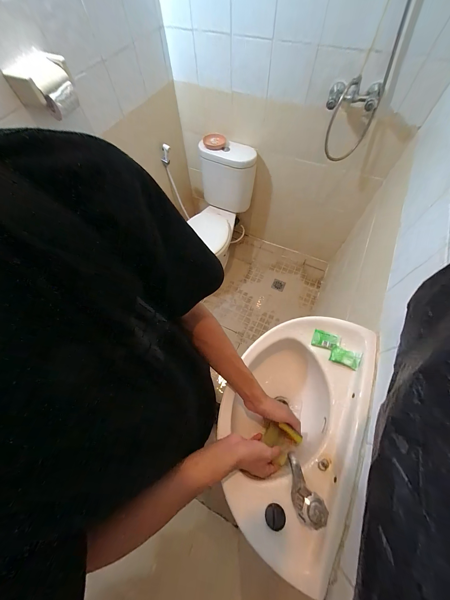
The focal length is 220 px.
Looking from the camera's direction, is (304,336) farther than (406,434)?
Yes

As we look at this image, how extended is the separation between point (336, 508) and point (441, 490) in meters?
0.300

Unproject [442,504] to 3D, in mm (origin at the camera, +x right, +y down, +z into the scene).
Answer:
(200, 189, 203)

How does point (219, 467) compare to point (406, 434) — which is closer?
point (406, 434)

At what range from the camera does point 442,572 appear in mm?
179

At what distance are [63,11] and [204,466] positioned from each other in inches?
57.40

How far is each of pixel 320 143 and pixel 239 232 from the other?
883mm

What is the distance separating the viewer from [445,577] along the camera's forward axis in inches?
6.93

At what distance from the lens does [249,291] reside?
181.3 cm

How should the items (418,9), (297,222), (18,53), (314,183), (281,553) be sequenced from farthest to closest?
(297,222)
(314,183)
(418,9)
(18,53)
(281,553)

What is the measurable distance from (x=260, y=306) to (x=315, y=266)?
1.976ft

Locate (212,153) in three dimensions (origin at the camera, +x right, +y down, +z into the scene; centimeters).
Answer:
(-7.6, -89.2, 134.4)

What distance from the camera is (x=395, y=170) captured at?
1177 mm

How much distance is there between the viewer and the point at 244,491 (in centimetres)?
44.9

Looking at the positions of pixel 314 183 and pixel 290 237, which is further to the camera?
pixel 290 237

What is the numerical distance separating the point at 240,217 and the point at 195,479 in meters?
2.063

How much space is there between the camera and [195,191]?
1.750 metres

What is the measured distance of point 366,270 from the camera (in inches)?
68.52

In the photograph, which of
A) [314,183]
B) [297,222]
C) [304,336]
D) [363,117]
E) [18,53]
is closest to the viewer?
[304,336]

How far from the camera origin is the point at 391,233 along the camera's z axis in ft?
4.873

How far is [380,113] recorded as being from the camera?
0.974m

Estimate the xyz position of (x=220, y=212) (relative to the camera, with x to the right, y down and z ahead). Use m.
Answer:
(-0.037, -0.665, 1.673)

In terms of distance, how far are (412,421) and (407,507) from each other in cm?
8.4
